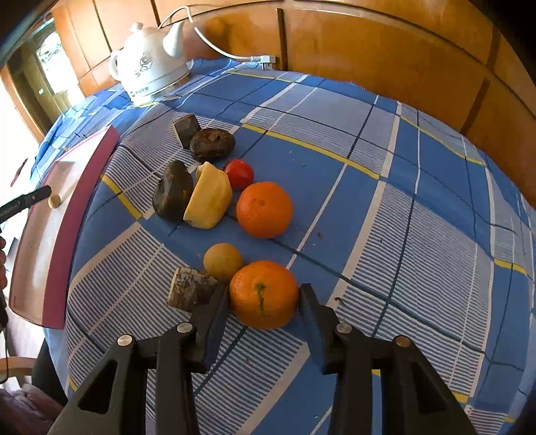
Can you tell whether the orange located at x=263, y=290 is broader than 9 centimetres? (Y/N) N.
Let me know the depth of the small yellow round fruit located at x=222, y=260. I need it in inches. Approx. 5.0 inches.
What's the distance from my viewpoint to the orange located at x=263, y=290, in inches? Approx. 4.1 inches.
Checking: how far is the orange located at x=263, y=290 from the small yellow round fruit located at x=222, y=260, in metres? Approx. 0.038 metres.
